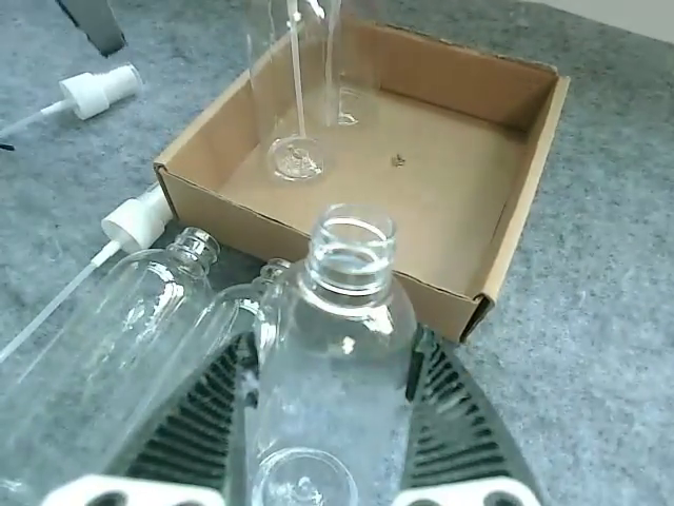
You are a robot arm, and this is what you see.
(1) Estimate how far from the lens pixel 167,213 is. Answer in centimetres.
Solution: I'd say 22.9 centimetres.
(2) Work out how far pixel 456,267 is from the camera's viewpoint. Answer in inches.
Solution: That's 9.0 inches.
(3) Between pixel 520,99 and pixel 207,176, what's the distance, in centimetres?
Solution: Straight line: 17.9 centimetres.
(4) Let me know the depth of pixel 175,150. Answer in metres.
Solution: It's 0.210 metres away.
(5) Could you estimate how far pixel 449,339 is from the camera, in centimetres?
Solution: Around 20.5 centimetres.
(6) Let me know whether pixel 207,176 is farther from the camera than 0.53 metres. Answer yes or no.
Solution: no
